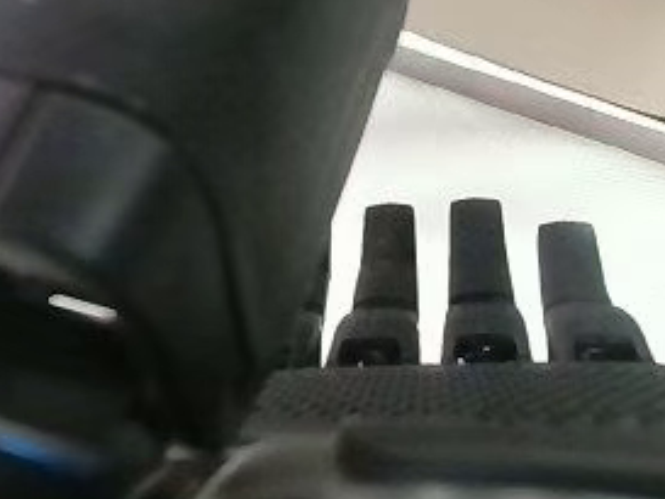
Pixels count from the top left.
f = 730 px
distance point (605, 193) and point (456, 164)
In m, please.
about 0.063 metres
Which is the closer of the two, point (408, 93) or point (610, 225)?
point (610, 225)
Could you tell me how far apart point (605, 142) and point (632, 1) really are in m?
about 0.098 metres
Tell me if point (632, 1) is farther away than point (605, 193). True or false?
true
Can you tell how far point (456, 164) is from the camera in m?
about 0.311 metres
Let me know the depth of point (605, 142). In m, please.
about 0.320 metres
